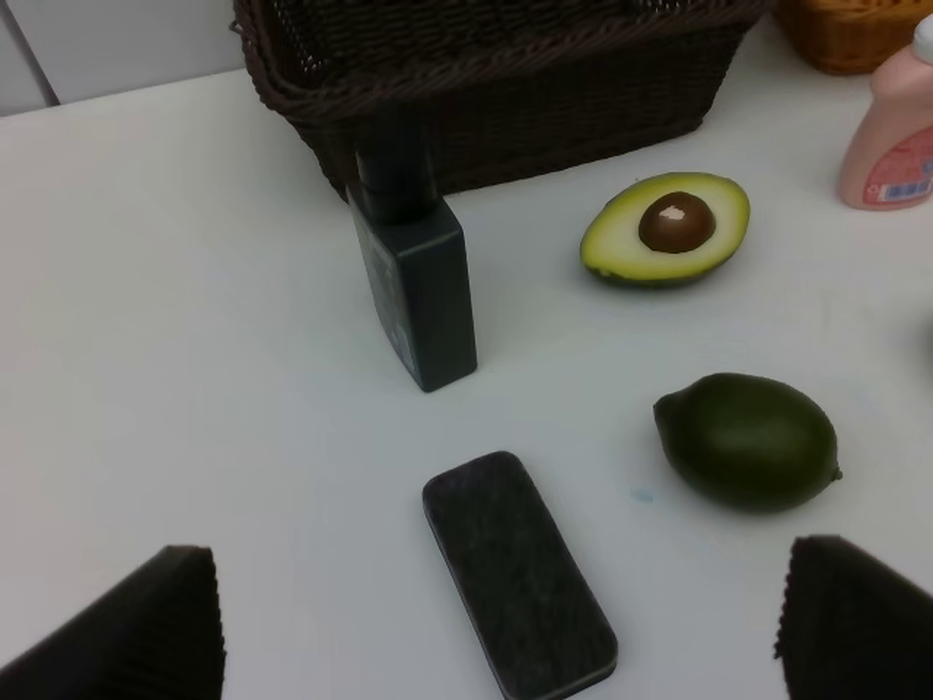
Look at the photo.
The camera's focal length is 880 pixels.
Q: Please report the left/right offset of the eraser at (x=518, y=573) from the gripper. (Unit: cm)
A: 1.7 cm to the right.
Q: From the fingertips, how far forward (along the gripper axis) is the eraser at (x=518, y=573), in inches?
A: Approx. 8.5 in.
